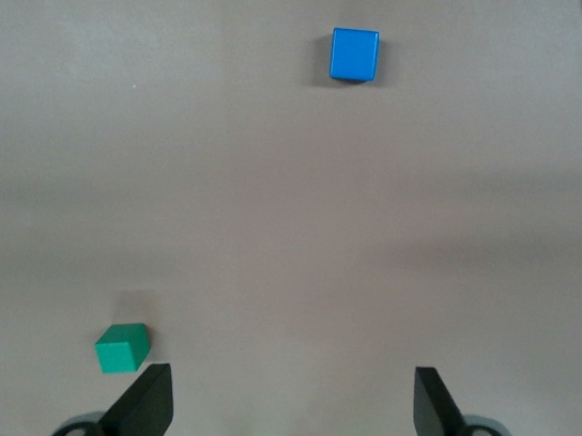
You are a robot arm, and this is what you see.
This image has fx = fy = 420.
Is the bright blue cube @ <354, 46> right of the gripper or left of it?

right

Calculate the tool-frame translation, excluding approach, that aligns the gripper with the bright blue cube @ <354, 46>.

right 46 millimetres; up 219 millimetres

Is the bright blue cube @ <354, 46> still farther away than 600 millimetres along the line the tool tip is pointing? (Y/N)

N

